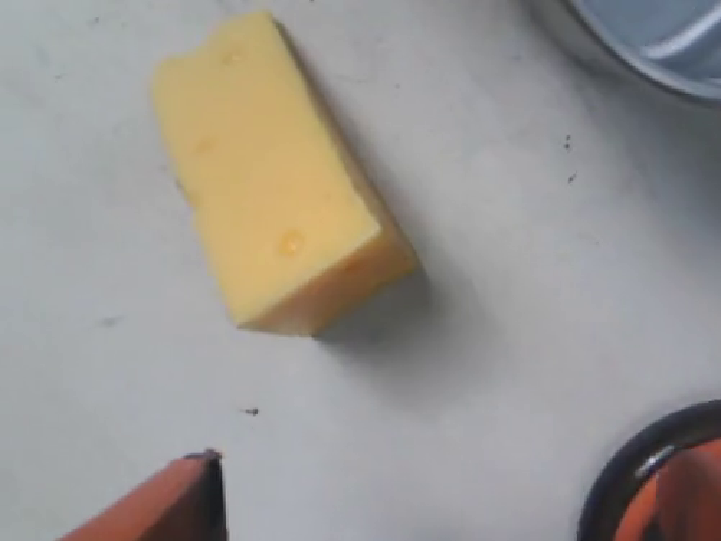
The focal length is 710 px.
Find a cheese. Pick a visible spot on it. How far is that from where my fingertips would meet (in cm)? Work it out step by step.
Where the fingertips would meet: at (455, 503), depth: about 12.0 cm
Cheese: at (302, 241), depth: about 13.1 cm
Forward = object depth - fingertip depth = 13.1 - 12.0 = 1.1 cm
Right of the fingertips: about -2.8 cm
Down from the fingertips: about -4.6 cm
Straight-line distance = sqrt(forward^2 + right^2 + down^2) = sqrt(1.1^2 + (-2.8)^2 + (-4.6)^2) = 5.5 cm
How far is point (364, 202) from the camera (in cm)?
13.3
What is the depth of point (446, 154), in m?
0.173
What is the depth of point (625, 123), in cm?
17.6
